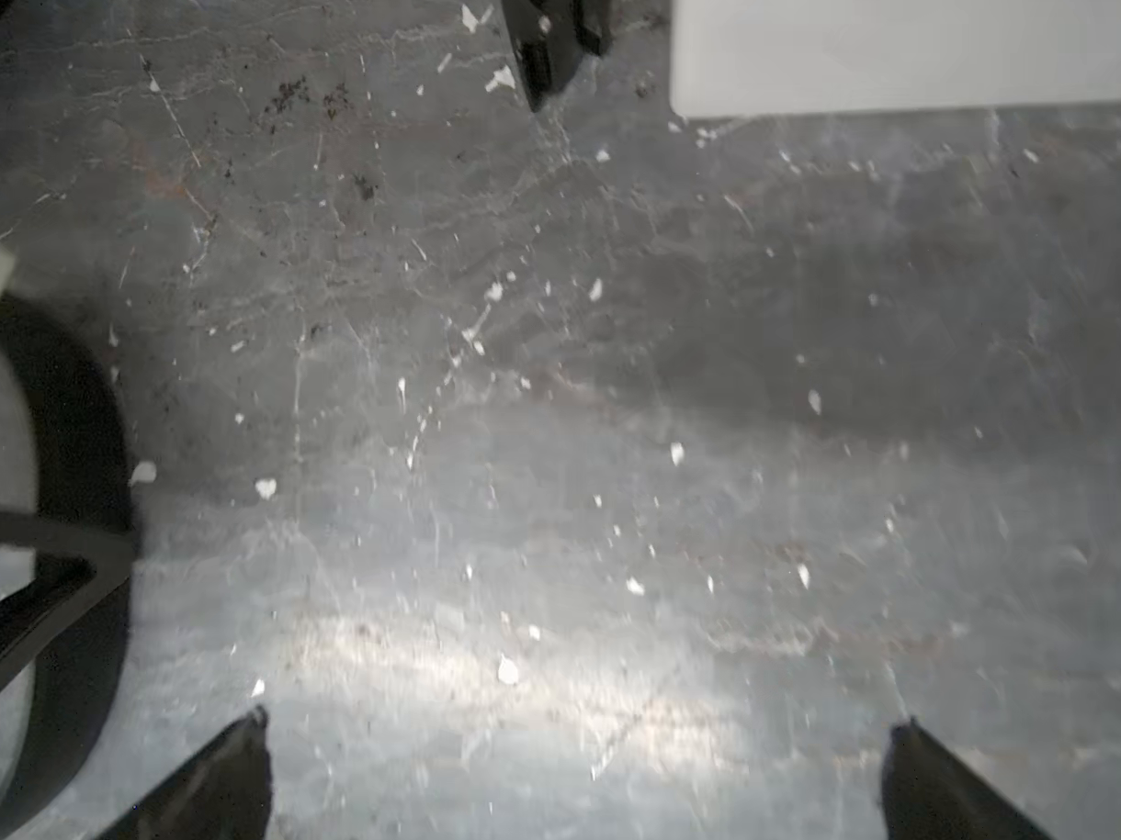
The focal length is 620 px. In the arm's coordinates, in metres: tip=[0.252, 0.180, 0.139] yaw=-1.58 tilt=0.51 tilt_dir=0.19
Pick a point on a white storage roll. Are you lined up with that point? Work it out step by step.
White storage roll: at (1071, 19)
Where the gripper would land: (633, 563)
Offset right in the image ≈ 0.124 m
Offset up in the image ≈ 0.153 m
Image right, in the arm's axes = (cos(yaw), sin(yaw)) = (cos(-1.58), sin(-1.58)) = (-0.009, -1.000)
Image up, in the arm's axes = (-sin(yaw), cos(yaw)) = (1.000, -0.009)
Move = offset right × image right + offset up × image up = 0.124 × (-0.009, -1.000) + 0.153 × (1.000, -0.009) = (0.152, -0.125) m
Target = tip + move = (0.252, 0.180) + (0.152, -0.125) = (0.404, 0.055) m
Length of the move = √(0.152² + (-0.125)²) = 0.197 m
Lined up (within 0.02 m)? 0.197 ≥ 0.02, so no
